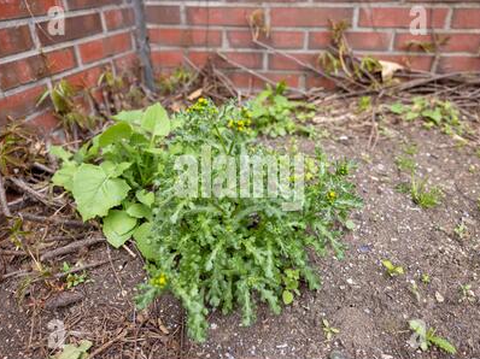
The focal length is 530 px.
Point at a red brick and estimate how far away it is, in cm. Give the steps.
Pixel: (399, 17)
Opposite edges: (360, 17), (445, 17)
Span in pixels = 445 - 360 = 85 px
Real span ≈ 19.5 cm
Distance from the camera = focal length · real span / span in pixels = 530 · 19.5 / 85 = 121.6 cm
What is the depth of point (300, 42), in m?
1.25
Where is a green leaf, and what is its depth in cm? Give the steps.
Pixel: (98, 190)
Opposite edges: (76, 202), (118, 178)
Span in pixels = √((118 - 76)² + (202 - 178)²) = 48 px
Real span ≈ 8.0 cm
Distance from the camera = focal length · real span / span in pixels = 530 · 8.0 / 48 = 88.3 cm
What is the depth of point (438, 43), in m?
1.22
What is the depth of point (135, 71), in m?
1.28
